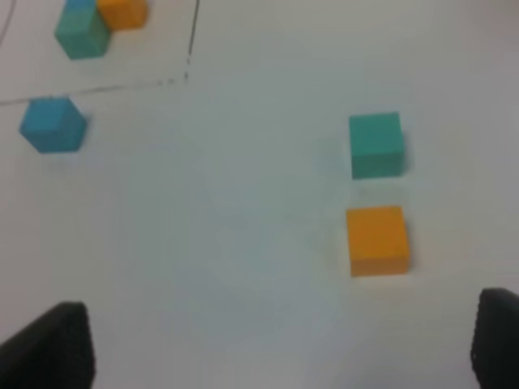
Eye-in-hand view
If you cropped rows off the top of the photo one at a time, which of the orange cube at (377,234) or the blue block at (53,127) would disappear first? The blue block
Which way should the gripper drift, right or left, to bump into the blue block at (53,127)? Left
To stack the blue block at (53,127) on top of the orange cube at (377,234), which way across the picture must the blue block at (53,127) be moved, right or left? Right
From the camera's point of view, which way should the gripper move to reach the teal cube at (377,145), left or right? Right
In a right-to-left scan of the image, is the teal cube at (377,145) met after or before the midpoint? Before
